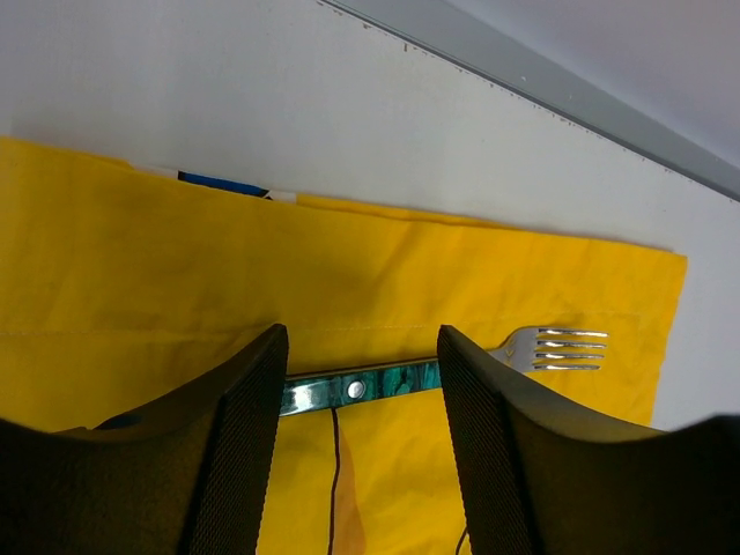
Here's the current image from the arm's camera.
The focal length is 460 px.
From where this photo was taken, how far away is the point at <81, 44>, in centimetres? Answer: 10.8
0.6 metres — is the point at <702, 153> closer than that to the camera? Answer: yes
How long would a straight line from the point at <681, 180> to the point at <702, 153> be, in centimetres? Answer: 6.7
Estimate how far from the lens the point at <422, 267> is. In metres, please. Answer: 0.179
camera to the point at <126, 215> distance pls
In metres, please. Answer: 0.115
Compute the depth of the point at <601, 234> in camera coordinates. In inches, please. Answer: 10.3
